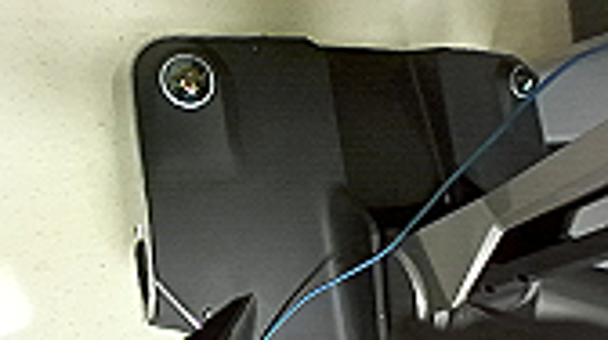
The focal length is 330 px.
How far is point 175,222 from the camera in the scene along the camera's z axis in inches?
12.97

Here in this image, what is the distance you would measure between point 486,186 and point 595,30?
1019mm

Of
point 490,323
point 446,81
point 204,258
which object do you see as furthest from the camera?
point 446,81

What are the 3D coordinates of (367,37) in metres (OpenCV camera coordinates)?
(0.152, -0.318, 0.786)

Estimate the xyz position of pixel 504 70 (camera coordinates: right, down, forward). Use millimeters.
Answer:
(338, -168, 551)

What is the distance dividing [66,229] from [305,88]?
46.6 cm

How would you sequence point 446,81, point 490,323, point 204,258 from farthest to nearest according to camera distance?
point 446,81 → point 204,258 → point 490,323

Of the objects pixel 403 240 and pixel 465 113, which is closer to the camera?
pixel 403 240

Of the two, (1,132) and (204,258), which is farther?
(1,132)

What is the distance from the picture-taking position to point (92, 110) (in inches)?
22.11

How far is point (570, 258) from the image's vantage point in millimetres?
221

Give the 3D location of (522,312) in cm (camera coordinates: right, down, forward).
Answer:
(29.3, 19.1, 43.9)

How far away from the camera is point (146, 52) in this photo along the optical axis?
1.082 ft

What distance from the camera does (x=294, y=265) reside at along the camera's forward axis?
1.181ft

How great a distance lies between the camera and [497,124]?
1.736 ft

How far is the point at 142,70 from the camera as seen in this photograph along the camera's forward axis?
0.326m

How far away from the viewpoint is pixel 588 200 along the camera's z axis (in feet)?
0.763

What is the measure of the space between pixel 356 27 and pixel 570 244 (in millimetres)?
675

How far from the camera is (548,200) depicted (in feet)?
0.829

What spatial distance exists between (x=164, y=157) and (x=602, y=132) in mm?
387

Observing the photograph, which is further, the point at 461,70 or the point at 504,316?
the point at 461,70

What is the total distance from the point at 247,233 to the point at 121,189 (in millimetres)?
344

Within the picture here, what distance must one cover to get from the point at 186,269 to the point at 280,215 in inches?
4.33
